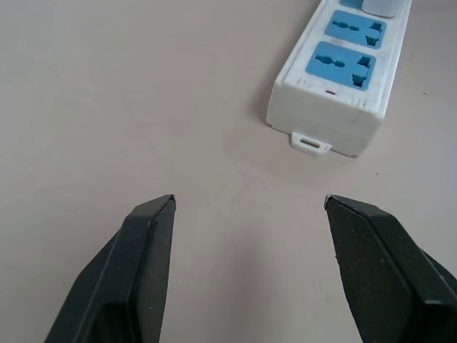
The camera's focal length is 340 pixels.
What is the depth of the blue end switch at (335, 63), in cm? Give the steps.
Physical span ≈ 3.2 cm
Edges: (312, 56), (371, 74)
Span in pixels = √((371 - 312)² + (74 - 56)²) = 62 px
Depth = focal length · physical span / span in pixels = 340 · 3.2 / 62 = 17.5 cm
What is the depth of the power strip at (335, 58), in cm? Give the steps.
Physical span ≈ 5.4 cm
Edges: (294, 48), (394, 73)
Span in pixels = √((394 - 294)² + (73 - 48)²) = 103 px
Depth = focal length · physical span / span in pixels = 340 · 5.4 / 103 = 17.8 cm
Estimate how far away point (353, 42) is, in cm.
18.8
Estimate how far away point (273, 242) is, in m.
0.144
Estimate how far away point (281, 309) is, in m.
0.125
